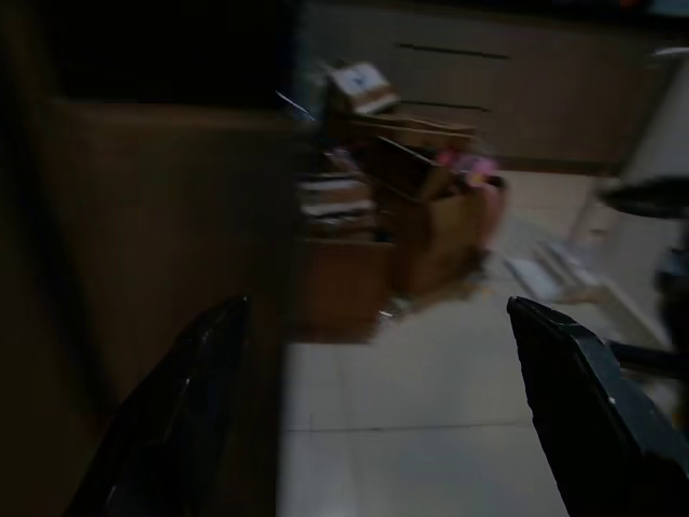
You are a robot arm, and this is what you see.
The point at (360, 232) sits 988 millimetres from the camera.
The camera sees the point at (205, 475) at a depth of 76 millimetres.
The 3D distance between the point at (631, 389) and the point at (335, 457) comes to 891 millimetres.
Along the camera's viewing axis, the point at (631, 389) is 72 millimetres out.
The camera's distance to the point at (337, 181) comes out to 1013 millimetres.
From the camera's viewpoint, the closer of the point at (415, 470) and the point at (368, 95) is the point at (415, 470).
